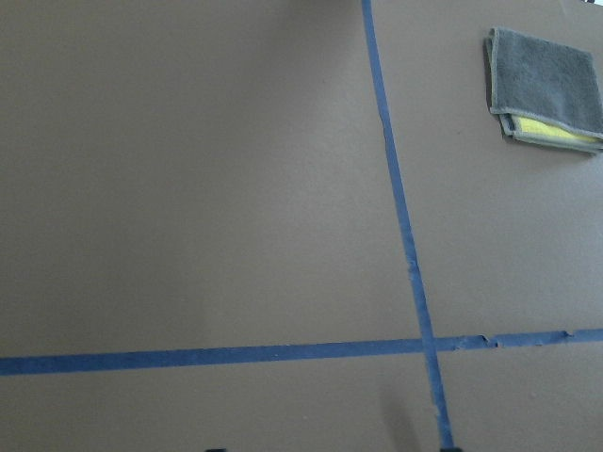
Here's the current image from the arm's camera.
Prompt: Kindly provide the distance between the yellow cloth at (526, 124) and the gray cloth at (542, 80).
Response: 2.5 inches

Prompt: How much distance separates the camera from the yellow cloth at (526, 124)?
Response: 16.3 inches

